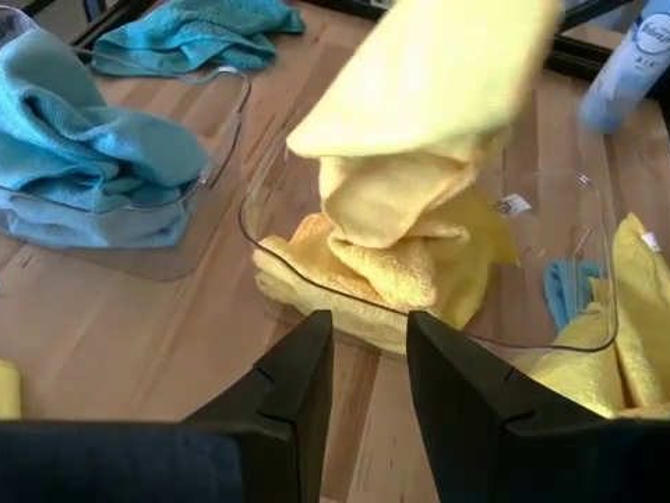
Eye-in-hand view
Operator: Estimate the camera's range to pixel <634, 331>. Roughly is fine.
Robot: 33 centimetres
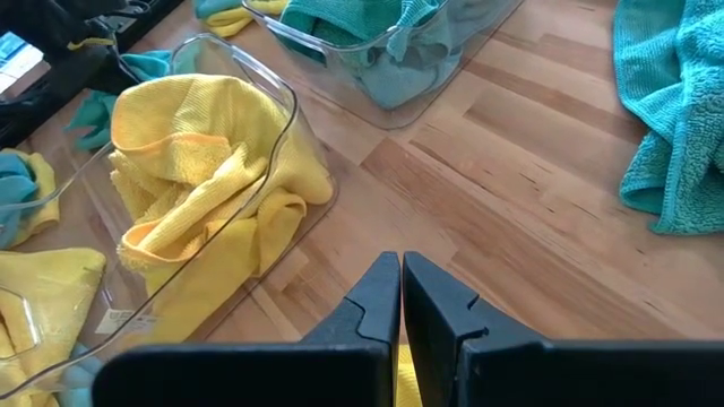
Operator: Estimate the camera's range to pixel <542, 161>. Roughly is fine.
Robot: 28 centimetres
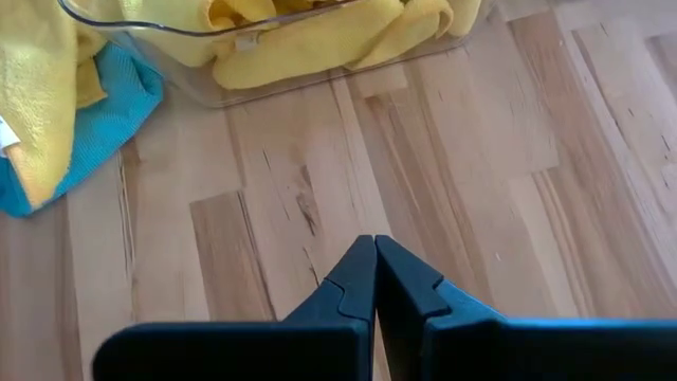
Operator: Estimate the camera's range to pixel <589, 47>. Roughly is fine.
Robot: 26 centimetres
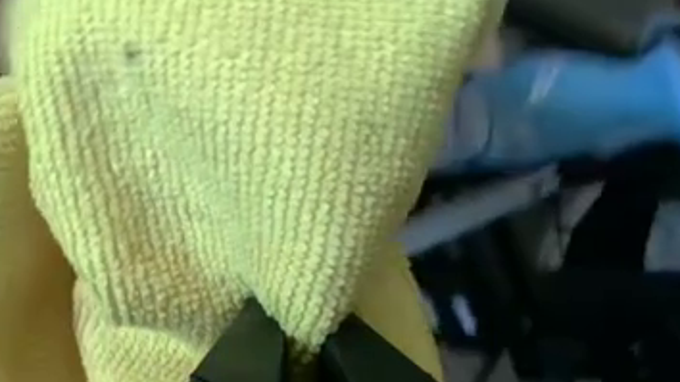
Operator: Estimate the camera's range to pixel <146, 137>. Roughly is fine.
Robot: 9 centimetres
